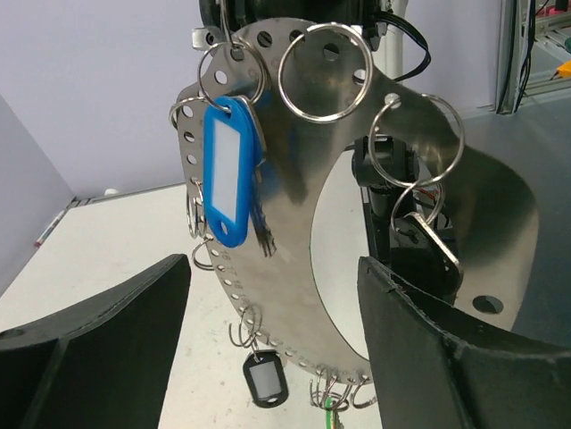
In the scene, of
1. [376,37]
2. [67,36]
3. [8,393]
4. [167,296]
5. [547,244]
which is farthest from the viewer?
[67,36]

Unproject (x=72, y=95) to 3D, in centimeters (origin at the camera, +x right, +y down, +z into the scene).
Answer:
(-47.0, -26.3, 84.8)

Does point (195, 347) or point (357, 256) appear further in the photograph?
point (357, 256)

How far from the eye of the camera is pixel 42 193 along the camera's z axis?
3.041 feet

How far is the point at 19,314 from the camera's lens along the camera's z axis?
68.0 cm

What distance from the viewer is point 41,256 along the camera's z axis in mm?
809

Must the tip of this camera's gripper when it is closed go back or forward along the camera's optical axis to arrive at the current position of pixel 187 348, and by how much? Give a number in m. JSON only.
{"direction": "forward", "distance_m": 0.373}

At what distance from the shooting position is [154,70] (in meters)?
0.797

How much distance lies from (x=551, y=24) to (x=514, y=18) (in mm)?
546

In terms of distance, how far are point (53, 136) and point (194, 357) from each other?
70.6 cm

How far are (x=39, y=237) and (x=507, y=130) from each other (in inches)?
40.27

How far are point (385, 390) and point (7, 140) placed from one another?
101.4cm

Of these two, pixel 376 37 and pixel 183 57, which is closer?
pixel 376 37

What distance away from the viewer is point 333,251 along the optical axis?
0.588 m

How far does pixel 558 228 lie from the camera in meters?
0.506

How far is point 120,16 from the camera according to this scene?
738 millimetres

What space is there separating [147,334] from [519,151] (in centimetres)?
70.9

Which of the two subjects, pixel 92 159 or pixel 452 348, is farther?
pixel 92 159

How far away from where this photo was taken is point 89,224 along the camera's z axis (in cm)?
85.6

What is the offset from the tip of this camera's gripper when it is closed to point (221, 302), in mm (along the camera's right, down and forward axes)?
(-89, 111, 418)

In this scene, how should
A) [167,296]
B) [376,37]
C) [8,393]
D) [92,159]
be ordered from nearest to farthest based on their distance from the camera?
[8,393], [167,296], [376,37], [92,159]

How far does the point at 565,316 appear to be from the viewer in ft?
1.351

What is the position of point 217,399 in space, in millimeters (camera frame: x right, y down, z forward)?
(-80, 217, 450)

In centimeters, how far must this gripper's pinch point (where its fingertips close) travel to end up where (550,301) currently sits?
42.0

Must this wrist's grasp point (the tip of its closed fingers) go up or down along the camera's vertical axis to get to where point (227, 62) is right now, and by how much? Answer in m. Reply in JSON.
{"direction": "up", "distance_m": 0.059}

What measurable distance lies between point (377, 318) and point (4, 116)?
102.4cm

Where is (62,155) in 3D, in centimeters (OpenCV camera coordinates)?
(-55.4, -14.5, 95.1)
